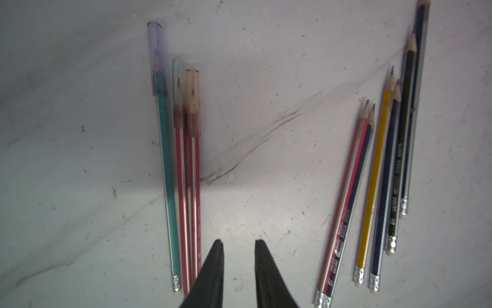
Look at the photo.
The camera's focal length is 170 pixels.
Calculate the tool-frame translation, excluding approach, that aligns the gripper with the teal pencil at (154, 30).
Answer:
left: 6.5 centimeters, up: 10.5 centimeters
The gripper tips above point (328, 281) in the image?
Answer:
yes
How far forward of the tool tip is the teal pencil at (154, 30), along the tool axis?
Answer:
around 9.1 centimeters
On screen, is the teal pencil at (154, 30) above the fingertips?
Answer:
yes
